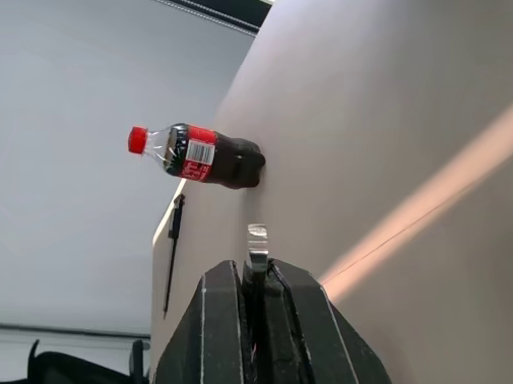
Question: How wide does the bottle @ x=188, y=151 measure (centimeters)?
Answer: 5.6cm

